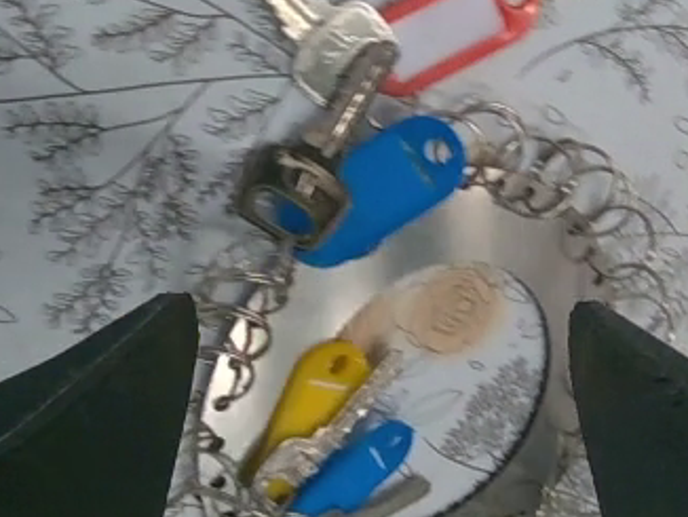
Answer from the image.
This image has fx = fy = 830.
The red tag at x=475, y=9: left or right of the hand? right
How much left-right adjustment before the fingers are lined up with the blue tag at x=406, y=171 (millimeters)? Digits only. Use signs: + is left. -6
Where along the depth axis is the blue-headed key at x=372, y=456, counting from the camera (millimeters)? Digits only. 223
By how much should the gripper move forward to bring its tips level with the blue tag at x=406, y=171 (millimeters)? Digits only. 51
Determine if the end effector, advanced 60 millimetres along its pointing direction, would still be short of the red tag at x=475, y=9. Yep.
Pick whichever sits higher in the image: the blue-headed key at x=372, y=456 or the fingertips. The fingertips.
